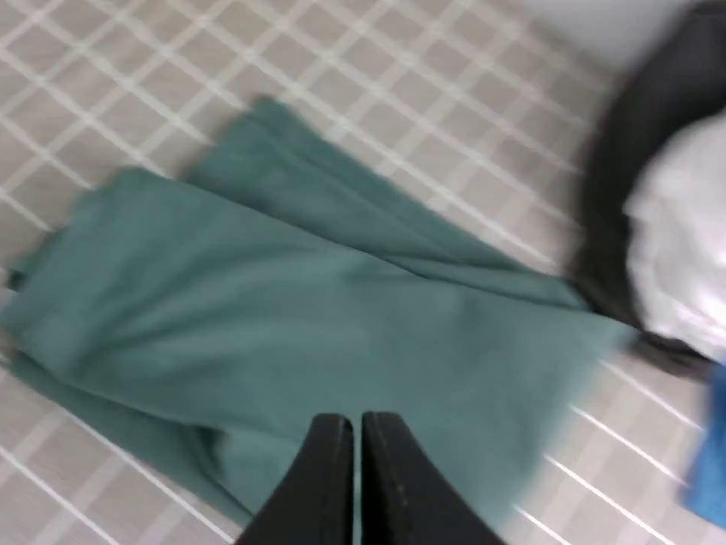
> How far is the spot at x=47, y=182 to the spot at x=69, y=123? Use cm. Digits only.
5.0
> What's the z-distance of the spot at x=570, y=456 from the camera? Use cm. Digits only.
45.6
> What's the depth to the spot at x=70, y=42? Use cm. Digits only.
51.3
